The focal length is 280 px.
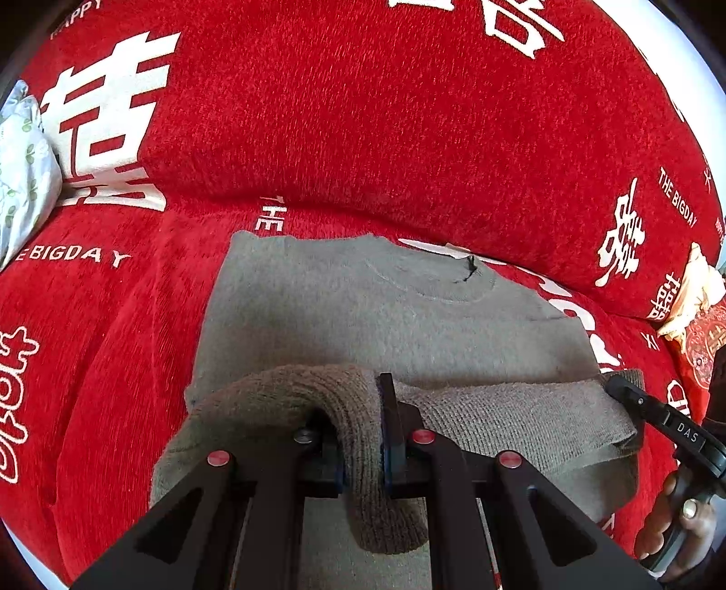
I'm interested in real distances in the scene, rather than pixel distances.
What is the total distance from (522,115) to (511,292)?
0.224 meters

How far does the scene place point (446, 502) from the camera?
54 millimetres

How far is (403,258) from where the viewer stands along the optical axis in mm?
316

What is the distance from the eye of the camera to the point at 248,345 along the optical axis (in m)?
0.175

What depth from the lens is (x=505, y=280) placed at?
13.21 inches

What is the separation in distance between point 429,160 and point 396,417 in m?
0.264

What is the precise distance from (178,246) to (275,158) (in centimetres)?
14.9

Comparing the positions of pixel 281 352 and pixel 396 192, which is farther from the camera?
pixel 396 192

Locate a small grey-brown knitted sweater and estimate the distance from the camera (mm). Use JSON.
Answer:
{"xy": [373, 312], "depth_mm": 246}

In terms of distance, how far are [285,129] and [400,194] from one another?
0.142 metres

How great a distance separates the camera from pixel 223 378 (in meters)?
0.153

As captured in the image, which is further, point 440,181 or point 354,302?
point 440,181

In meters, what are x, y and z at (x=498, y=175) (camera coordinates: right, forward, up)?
(0.152, 0.267, 0.154)

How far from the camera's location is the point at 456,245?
35.8cm

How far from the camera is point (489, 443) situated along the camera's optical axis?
11.6 centimetres

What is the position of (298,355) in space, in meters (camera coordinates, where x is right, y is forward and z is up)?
(-0.046, 0.187, -0.031)

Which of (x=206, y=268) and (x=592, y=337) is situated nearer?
(x=206, y=268)

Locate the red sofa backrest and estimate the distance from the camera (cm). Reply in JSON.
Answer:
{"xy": [363, 114], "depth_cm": 22.7}

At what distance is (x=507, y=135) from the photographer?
0.239 m
